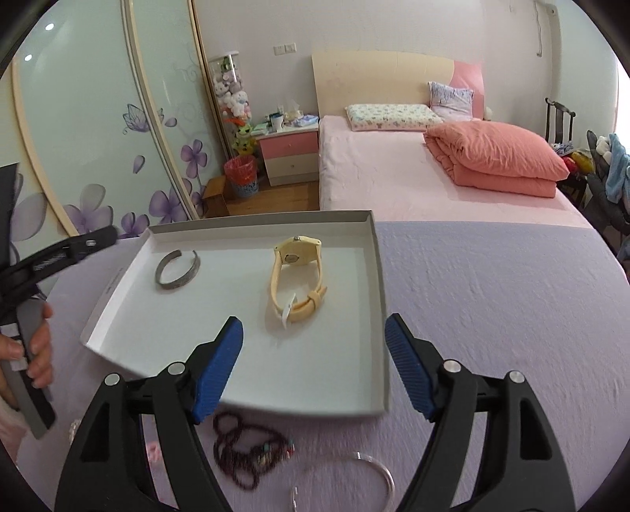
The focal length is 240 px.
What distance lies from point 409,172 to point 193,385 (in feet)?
3.726

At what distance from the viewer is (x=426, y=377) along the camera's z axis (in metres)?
0.068

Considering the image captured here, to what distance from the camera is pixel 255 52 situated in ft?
4.623

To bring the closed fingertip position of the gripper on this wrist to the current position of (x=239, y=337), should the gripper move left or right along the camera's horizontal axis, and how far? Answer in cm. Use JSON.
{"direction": "left", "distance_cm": 3.6}

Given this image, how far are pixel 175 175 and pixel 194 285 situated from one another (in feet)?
4.528

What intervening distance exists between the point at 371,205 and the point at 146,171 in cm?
119.5

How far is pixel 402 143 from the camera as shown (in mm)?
1244

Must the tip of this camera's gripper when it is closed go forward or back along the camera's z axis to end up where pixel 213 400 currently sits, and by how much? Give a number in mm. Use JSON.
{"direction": "back", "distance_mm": 59}

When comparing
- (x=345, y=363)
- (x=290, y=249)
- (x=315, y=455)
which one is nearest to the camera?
(x=315, y=455)

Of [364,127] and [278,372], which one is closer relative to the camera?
[278,372]

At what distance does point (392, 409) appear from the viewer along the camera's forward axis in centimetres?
14.9

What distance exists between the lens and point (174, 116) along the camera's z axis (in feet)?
3.978

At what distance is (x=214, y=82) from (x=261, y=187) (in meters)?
1.007

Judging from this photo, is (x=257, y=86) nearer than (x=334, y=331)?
No

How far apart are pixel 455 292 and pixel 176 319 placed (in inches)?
11.52

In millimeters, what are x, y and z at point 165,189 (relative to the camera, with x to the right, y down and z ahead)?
(-907, -406, 1247)

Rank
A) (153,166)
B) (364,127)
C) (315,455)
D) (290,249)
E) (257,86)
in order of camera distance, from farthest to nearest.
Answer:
(257,86) → (364,127) → (153,166) → (290,249) → (315,455)

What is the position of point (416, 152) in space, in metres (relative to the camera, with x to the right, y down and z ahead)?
(0.556, -0.564, 1.152)

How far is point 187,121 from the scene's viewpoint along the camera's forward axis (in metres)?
1.361

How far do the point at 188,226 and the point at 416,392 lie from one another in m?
0.328

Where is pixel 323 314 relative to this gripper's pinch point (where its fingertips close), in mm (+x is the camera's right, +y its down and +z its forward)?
(7, 16, 87)

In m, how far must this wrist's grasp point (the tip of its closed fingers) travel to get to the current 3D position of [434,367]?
0.071

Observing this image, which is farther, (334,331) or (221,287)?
(221,287)

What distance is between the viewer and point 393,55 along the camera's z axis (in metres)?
1.345

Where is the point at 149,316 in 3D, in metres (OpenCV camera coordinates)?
(-0.195, 0.071, 0.233)

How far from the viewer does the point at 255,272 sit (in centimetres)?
26.2

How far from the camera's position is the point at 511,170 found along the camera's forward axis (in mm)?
740
